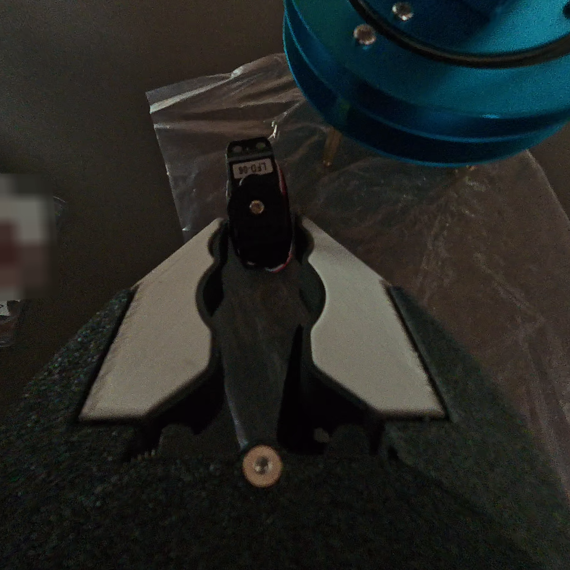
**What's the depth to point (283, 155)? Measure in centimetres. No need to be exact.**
17

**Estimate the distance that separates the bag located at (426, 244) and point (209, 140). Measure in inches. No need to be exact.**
5

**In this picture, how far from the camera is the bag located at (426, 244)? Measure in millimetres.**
162

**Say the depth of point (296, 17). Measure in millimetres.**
101

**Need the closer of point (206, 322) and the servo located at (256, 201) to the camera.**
point (206, 322)

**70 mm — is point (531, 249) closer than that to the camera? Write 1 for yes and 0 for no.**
0

